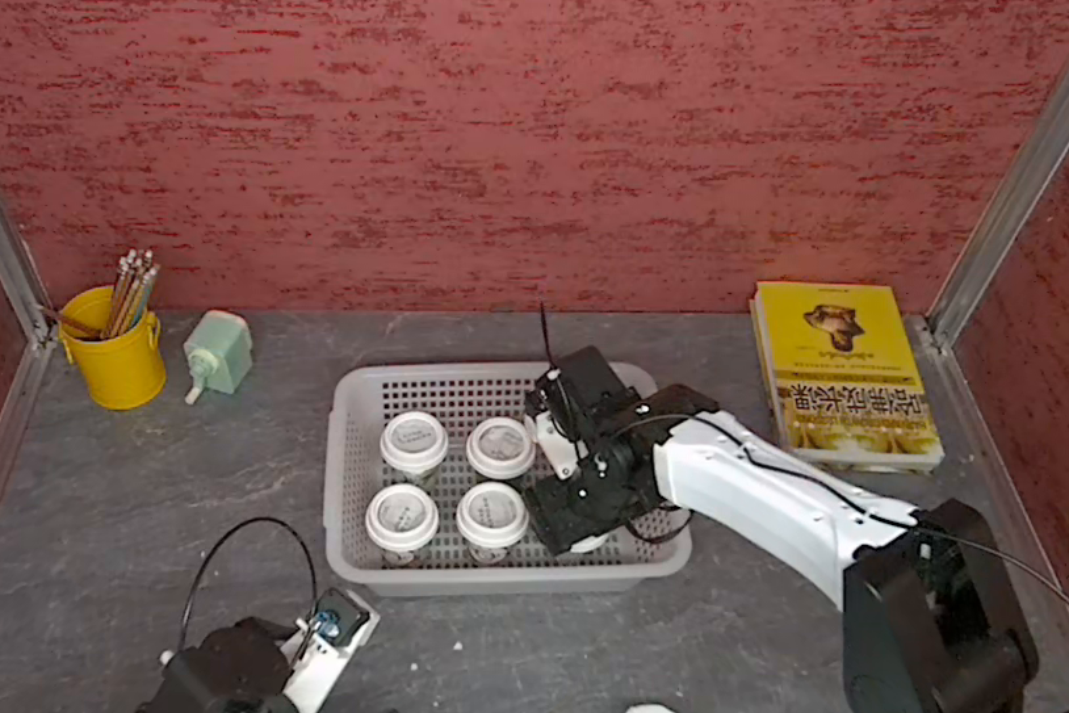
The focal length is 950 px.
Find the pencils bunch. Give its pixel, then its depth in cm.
(134, 279), 104.2 cm
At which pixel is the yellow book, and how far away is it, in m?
(841, 368), 1.134 m
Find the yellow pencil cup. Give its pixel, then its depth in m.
(124, 370), 1.105 m
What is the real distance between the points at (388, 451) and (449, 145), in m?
0.352
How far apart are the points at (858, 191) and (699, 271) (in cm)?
20.5
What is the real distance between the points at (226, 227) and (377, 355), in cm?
24.0
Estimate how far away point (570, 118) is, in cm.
103.9
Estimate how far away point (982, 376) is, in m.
1.210
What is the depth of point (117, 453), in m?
1.091
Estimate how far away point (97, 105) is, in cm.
102.8
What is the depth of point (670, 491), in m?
0.680
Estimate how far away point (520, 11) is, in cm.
93.7
